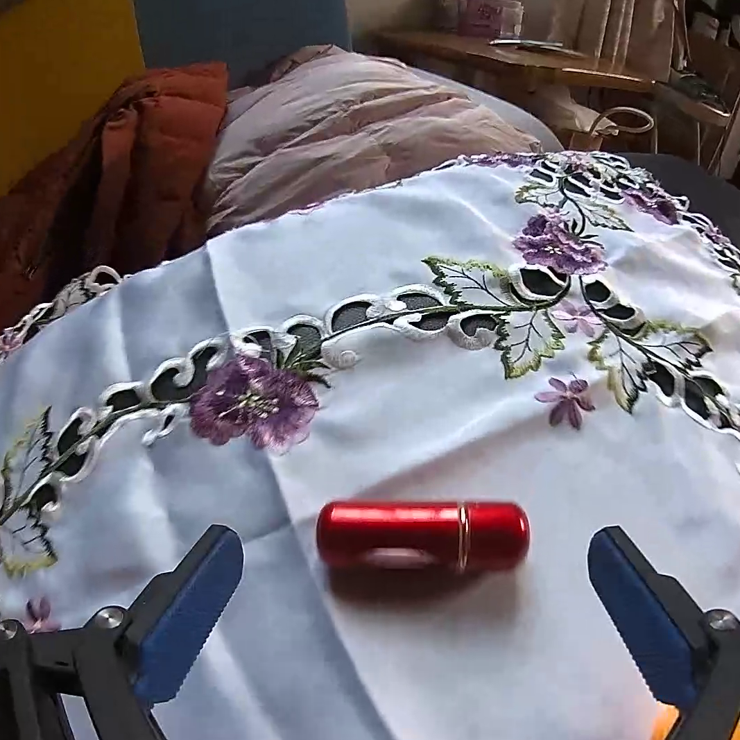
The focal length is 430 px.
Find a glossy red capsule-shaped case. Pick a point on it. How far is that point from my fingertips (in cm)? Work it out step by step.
Where the fingertips would meet: pixel (413, 514), depth ≈ 13.1 cm
Glossy red capsule-shaped case: pixel (422, 535), depth ≈ 13.4 cm
Ahead = object depth − fingertip depth = 13.4 − 13.1 = 0.3 cm
Right of the fingertips ≈ 0.3 cm
Down from the fingertips ≈ 0.8 cm
Straight-line distance = √(ahead² + right² + down²) = √(0.3² + 0.3² + 0.8²) = 0.9 cm
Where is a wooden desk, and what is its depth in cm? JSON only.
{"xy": [514, 57], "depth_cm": 58.5}
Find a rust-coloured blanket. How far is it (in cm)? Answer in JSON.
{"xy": [77, 210], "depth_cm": 31.6}
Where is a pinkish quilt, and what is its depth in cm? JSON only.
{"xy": [341, 118], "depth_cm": 35.6}
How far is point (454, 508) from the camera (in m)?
0.14
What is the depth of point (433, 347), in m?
0.20
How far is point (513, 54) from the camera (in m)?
0.60
